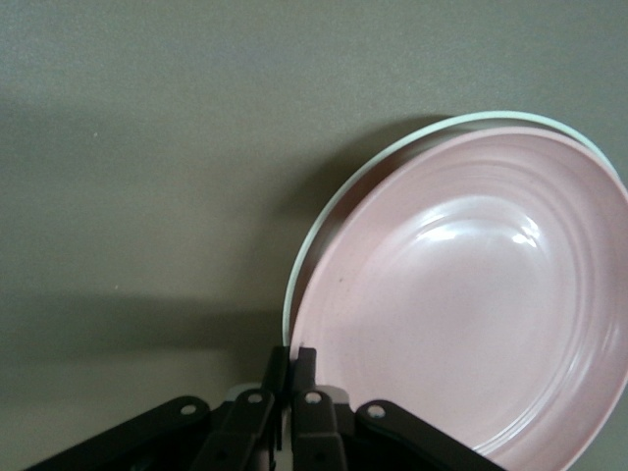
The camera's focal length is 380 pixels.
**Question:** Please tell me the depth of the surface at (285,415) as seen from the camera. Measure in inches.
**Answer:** About 5.3 inches.

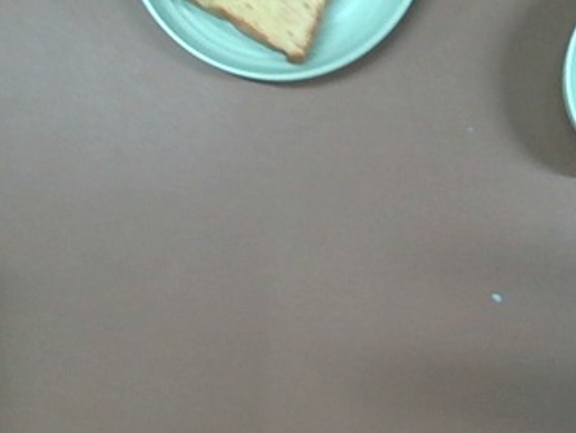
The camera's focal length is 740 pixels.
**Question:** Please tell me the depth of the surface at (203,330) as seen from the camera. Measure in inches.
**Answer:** About 20.8 inches.

